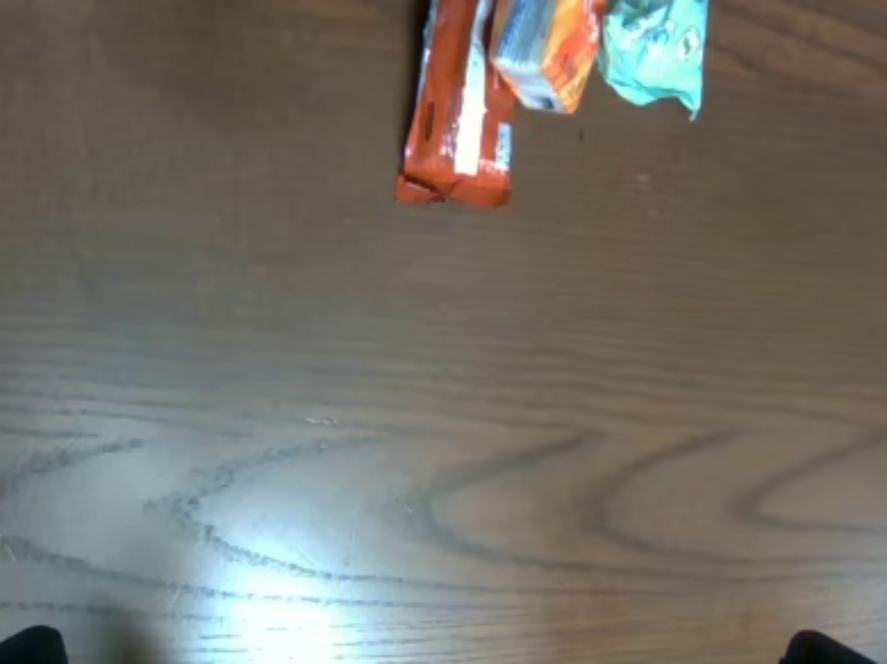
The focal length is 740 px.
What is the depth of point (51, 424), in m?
0.320
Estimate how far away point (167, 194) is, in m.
0.309
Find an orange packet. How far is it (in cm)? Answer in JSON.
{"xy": [460, 137], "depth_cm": 30.7}
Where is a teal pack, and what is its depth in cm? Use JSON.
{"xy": [651, 53], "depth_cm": 30.0}
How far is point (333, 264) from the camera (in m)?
0.333
